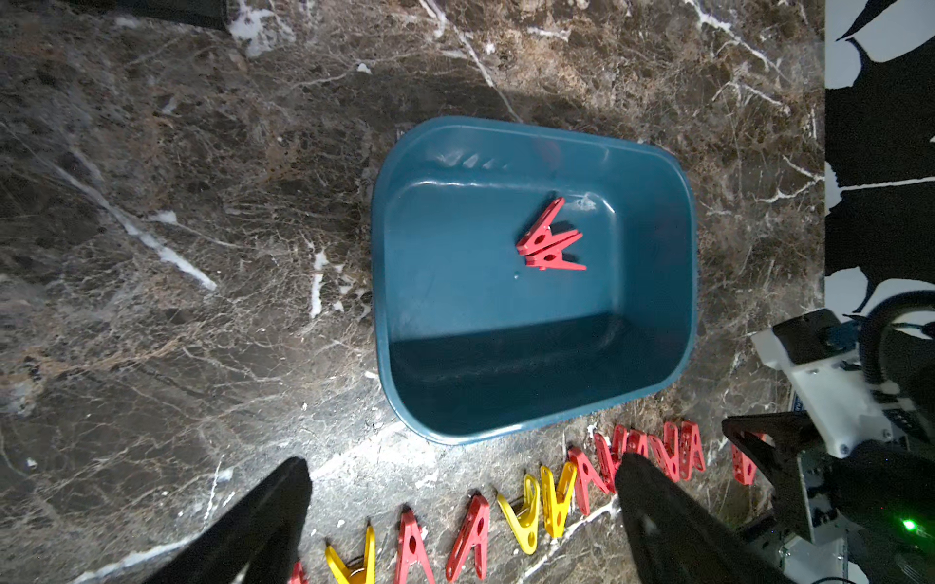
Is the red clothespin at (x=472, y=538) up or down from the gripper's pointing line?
down
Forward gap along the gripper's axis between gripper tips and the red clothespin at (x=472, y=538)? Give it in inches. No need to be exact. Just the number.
3
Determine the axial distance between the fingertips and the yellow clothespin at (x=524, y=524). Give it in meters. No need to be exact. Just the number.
0.09
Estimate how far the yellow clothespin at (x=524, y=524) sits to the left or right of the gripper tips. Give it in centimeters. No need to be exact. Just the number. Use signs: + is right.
+5
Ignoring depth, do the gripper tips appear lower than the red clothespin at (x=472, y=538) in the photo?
no
